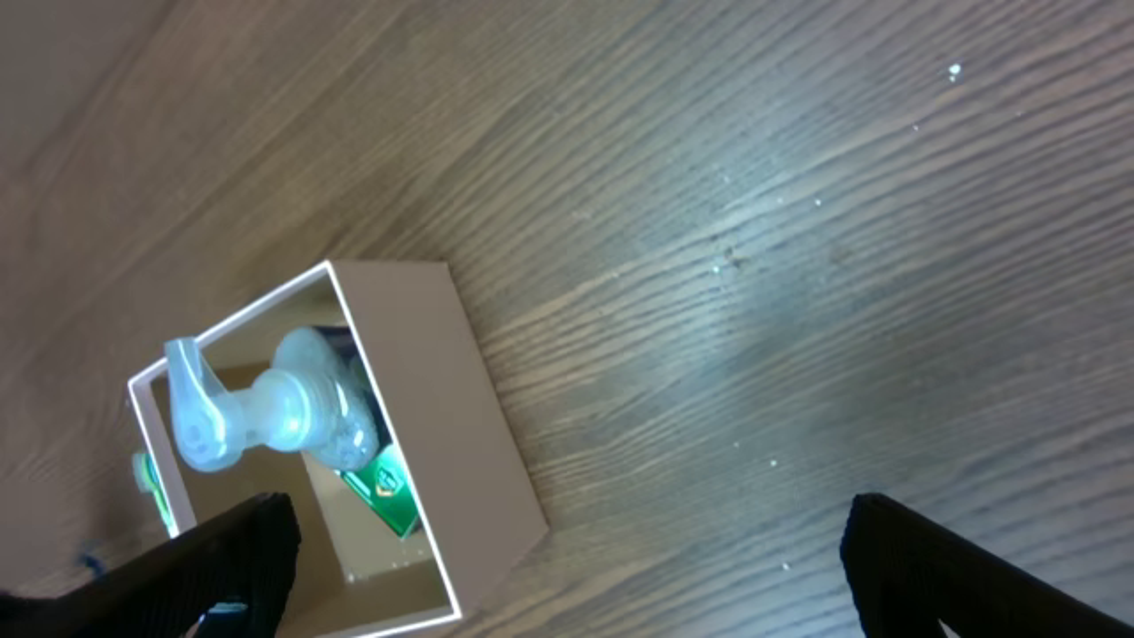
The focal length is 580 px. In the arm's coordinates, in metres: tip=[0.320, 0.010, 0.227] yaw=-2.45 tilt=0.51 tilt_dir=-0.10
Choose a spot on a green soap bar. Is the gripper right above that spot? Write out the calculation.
Green soap bar: pixel (380, 484)
Spot straight below the gripper: (723, 351)
Offset right in the image ≈ -0.213 m
Offset up in the image ≈ -0.095 m
Image right, in the arm's axes = (cos(yaw), sin(yaw)) = (cos(-2.45), sin(-2.45)) = (-0.770, -0.638)
Image up, in the arm's axes = (-sin(yaw), cos(yaw)) = (0.638, -0.770)
Move = offset right * image right + offset up * image up = -0.213 * (-0.770, -0.638) + (-0.095) * (0.638, -0.770) = (0.103, 0.209) m
Goal = tip + move = (0.320, 0.010) + (0.103, 0.209) = (0.423, 0.219) m
Length of the move = sqrt(0.103^2 + 0.209^2) = 0.233 m
Lined up (within 0.02 m)? 0.233 >= 0.02, so no
